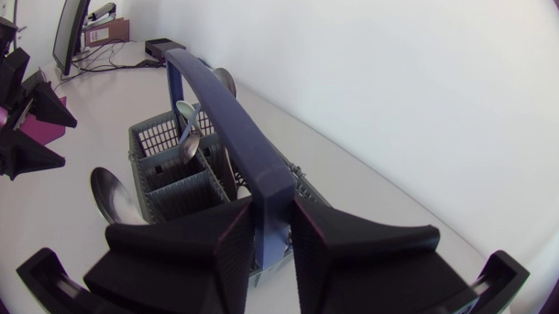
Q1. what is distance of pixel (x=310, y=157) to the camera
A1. Approximately 0.457 m

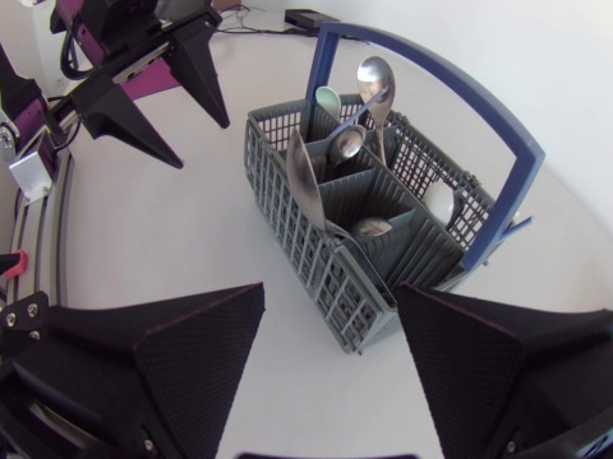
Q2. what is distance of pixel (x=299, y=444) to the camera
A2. Approximately 0.190 m

